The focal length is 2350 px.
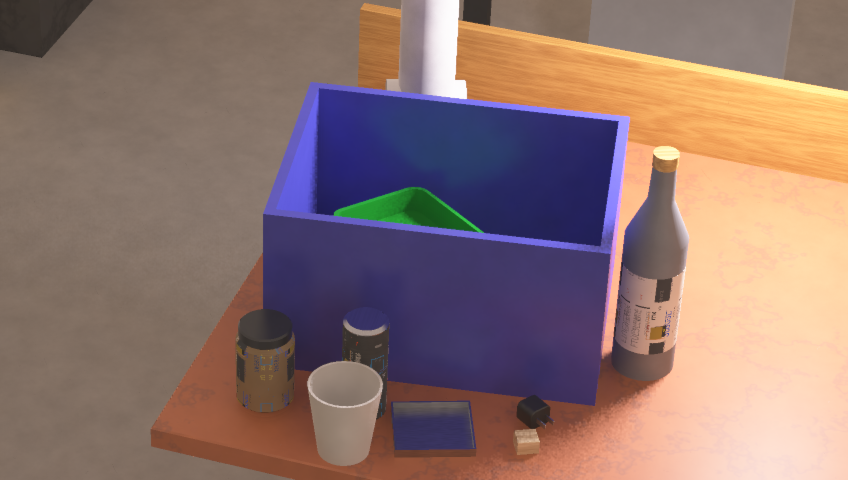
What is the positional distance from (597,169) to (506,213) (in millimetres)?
137

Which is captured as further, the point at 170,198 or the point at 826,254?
the point at 170,198

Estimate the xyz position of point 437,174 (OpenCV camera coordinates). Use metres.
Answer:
(0.017, -0.083, 2.979)

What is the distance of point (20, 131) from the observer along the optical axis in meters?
4.661

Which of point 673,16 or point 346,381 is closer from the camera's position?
point 346,381

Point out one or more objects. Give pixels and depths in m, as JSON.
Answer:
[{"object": "charger", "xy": [534, 412], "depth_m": 2.730}, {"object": "block", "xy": [526, 441], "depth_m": 2.698}]

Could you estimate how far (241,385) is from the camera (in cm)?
273.5

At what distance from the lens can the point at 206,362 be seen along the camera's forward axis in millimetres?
2825

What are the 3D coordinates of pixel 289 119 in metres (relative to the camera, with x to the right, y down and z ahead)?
(-0.271, -0.242, 4.738)

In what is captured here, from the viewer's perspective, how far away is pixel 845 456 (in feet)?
8.949

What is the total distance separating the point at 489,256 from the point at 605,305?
0.147 metres

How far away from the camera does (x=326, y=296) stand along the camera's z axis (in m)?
2.752

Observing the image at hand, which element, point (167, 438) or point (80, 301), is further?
point (80, 301)

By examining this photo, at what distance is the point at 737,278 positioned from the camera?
301.2 cm

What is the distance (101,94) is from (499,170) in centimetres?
198.5

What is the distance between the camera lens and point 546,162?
115.97 inches

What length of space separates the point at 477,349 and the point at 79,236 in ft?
5.772

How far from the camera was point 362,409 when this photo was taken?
8.606 feet
